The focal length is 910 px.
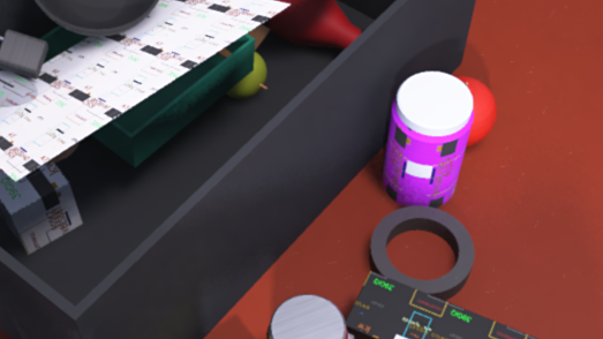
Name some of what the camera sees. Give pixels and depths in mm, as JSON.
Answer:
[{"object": "jar", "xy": [427, 140], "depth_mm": 904}]

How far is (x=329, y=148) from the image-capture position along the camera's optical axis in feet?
3.015

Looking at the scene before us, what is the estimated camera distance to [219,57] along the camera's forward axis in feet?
3.445

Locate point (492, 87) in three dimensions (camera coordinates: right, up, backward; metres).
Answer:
(0.232, 0.100, -1.115)

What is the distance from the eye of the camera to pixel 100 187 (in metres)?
1.015

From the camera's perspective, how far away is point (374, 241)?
0.952 metres

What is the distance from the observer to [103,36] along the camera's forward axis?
3.133ft

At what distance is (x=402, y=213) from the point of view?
3.194 feet

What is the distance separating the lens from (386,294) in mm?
857

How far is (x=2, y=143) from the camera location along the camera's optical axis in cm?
81.5

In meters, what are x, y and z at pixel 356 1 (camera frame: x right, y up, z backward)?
(0.071, 0.214, -1.176)
